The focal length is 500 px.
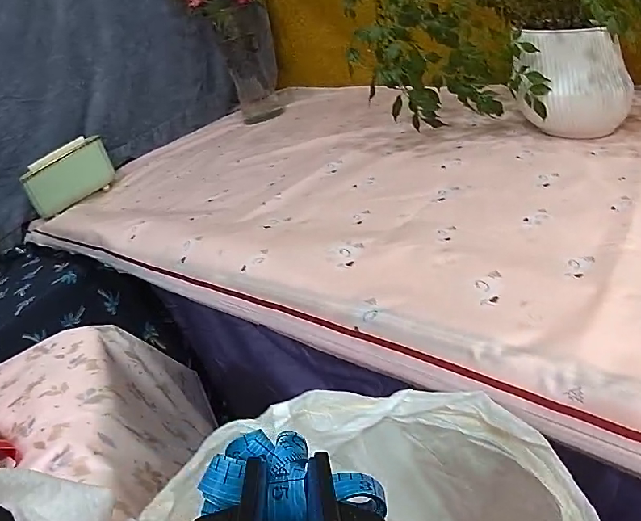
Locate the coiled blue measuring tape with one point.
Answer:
(278, 458)

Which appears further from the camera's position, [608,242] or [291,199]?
[291,199]

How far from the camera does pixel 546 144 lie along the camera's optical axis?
21.72 inches

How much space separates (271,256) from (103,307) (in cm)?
55.9

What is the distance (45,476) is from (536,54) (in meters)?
0.597

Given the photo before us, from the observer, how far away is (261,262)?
431 millimetres

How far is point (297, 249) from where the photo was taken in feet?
1.428

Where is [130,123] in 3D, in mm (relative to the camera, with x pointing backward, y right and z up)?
(-1148, -458, 352)

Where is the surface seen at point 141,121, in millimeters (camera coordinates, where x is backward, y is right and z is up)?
(-1167, -435, 361)

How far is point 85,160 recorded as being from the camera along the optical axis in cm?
94.0

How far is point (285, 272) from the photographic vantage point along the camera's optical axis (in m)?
0.408

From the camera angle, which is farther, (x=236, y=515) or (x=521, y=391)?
(x=521, y=391)

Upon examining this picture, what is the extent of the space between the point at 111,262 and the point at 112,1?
2.510 feet

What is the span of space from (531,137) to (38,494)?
62.2 centimetres

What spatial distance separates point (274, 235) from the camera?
1.579 feet

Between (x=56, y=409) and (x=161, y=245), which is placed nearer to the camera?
(x=56, y=409)

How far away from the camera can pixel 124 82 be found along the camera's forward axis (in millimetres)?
1105

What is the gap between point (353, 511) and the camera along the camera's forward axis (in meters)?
0.092
